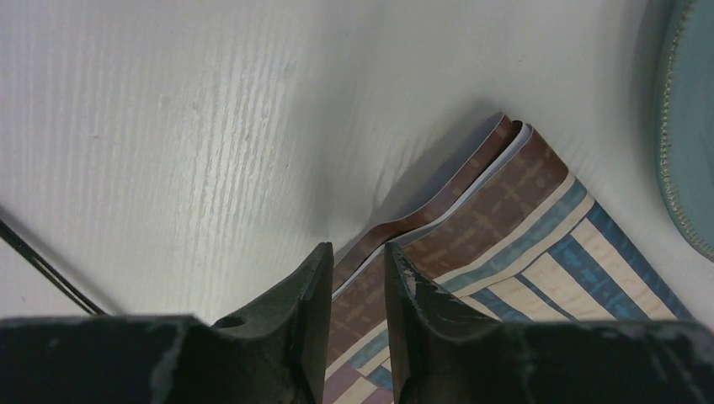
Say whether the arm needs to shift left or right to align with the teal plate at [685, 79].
Right

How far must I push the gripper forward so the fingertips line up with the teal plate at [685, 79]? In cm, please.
3.7 centimetres

